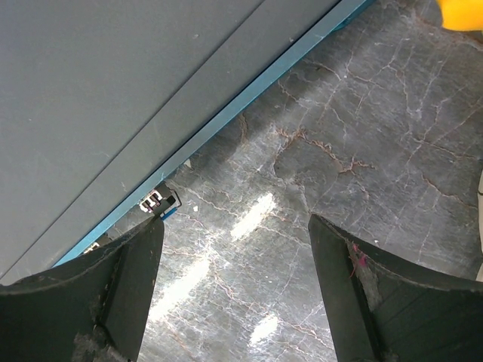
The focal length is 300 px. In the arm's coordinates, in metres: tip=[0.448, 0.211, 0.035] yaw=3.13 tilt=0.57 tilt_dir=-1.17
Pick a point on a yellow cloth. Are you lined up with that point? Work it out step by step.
Yellow cloth: pixel (462, 14)
Spot straight below the gripper: (246, 204)
Gap right in the picture ≈ 0.075 m
Gap up in the picture ≈ 0.087 m
Picture right, in the arm's axes = (cos(yaw), sin(yaw)) = (cos(3.13), sin(3.13)) = (-1.000, 0.012)
Picture up, in the arm's axes = (-sin(yaw), cos(yaw)) = (-0.012, -1.000)
Move = gap right · picture right + gap up · picture up = 0.075 · (-1.000, 0.012) + 0.087 · (-0.012, -1.000) = (-0.076, -0.086) m
New position = tip + move = (0.448, 0.211) + (-0.076, -0.086) = (0.372, 0.125) m
Length of the move = √((-0.076)² + (-0.086)²) = 0.115 m
Lined up (within 0.02 m)? 0.115 ≥ 0.02, so no
